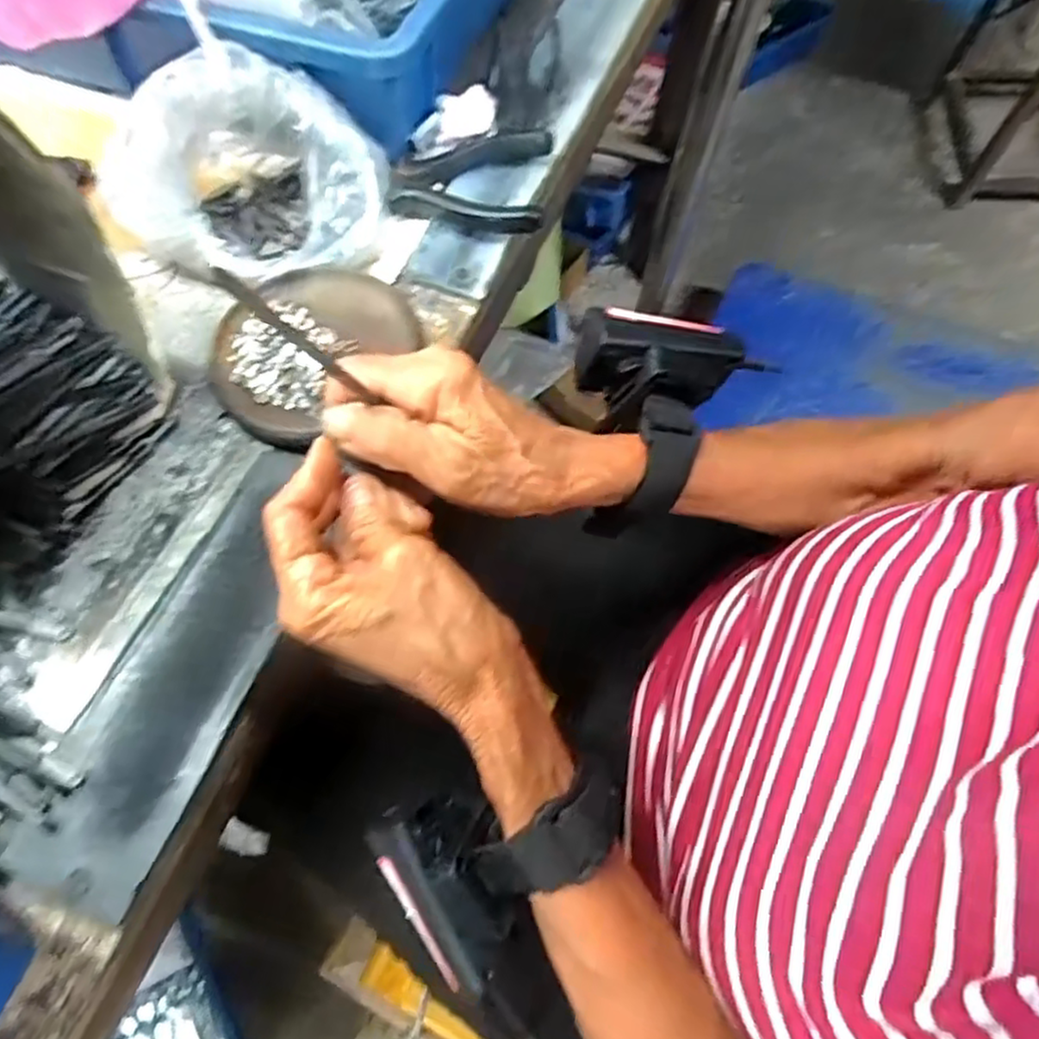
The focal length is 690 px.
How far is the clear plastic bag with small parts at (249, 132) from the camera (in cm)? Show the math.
Edge pixels: (99, 168), (387, 168)
True span: about 16.4 cm
Apparent span = 387 - 99 = 288 px
Depth = focal length * true span / apparent span = 690 * 16.4 / 288 = 39.3 cm
